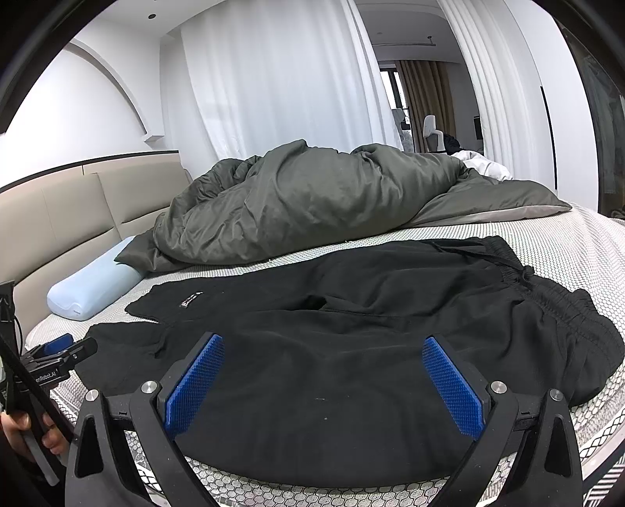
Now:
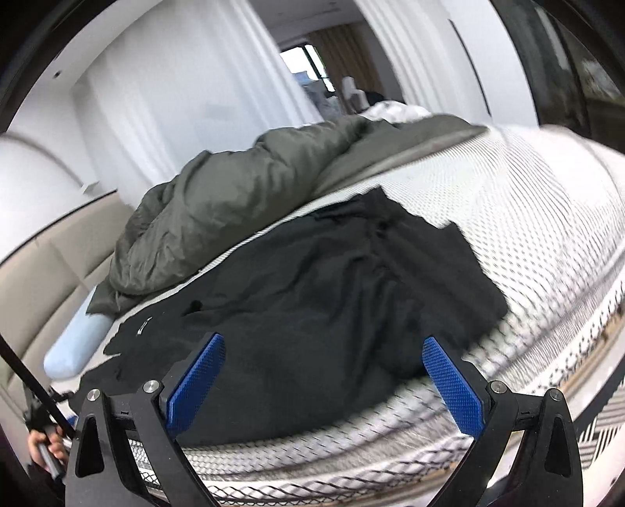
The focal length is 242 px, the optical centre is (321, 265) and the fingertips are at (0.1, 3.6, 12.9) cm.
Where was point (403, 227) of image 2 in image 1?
[544, 283]
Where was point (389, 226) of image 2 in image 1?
[528, 278]
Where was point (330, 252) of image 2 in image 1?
[473, 287]
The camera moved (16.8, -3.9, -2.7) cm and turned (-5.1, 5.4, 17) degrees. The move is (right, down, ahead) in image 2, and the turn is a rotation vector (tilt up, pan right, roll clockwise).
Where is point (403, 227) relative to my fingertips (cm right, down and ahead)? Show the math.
In image 1: (544, 283)
Lens distortion: too large to triangulate
Depth ≈ 25.4 cm
Right of the camera ≈ 9.1 cm
Down from the camera ≈ -4.2 cm
From the fingertips = (right, down, depth) − fingertips = (9.1, -4.2, 25.4) − (0.1, 3.6, 12.9) = (9.0, -7.8, 12.5) cm
Would the fingertips close on that exact spot? no
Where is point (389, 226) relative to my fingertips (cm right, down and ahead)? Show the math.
In image 1: (528, 278)
Lens distortion: too large to triangulate
Depth ≈ 28.2 cm
Right of the camera ≈ 8.3 cm
Down from the camera ≈ -4.8 cm
From the fingertips = (right, down, depth) − fingertips = (8.3, -4.8, 28.2) − (0.1, 3.6, 12.9) = (8.2, -8.4, 15.3) cm
Would the fingertips close on that exact spot? no
